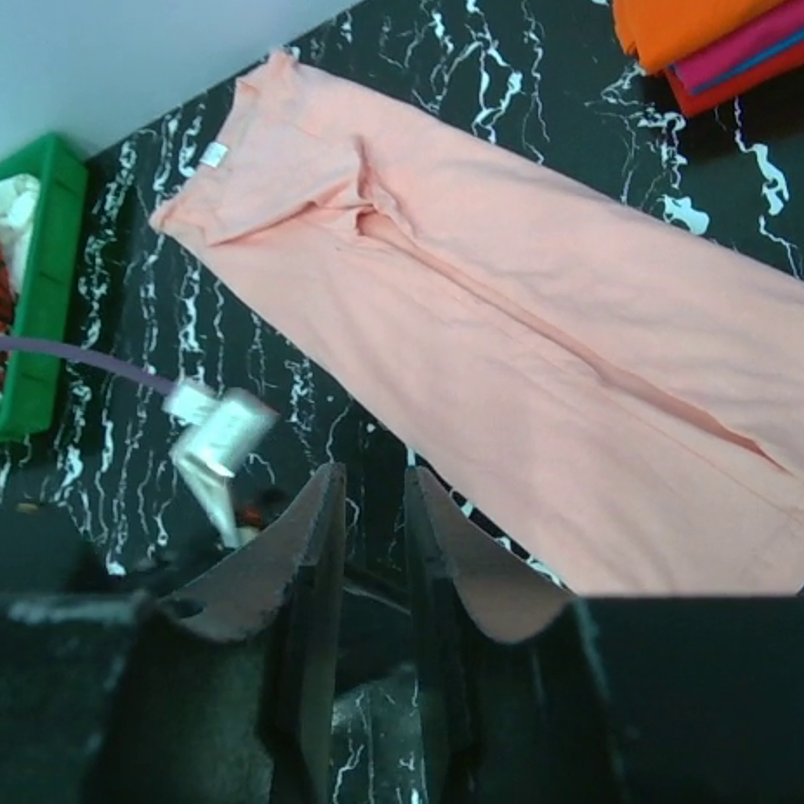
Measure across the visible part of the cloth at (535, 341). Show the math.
Actual size ≈ 22.6 cm
Edges: (469, 497), (599, 195)
Size in the image = sqrt((599 - 469)^2 + (497 - 195)^2) = 329 px
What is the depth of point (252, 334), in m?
0.614
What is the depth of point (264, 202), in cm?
64.6
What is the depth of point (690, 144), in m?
0.450
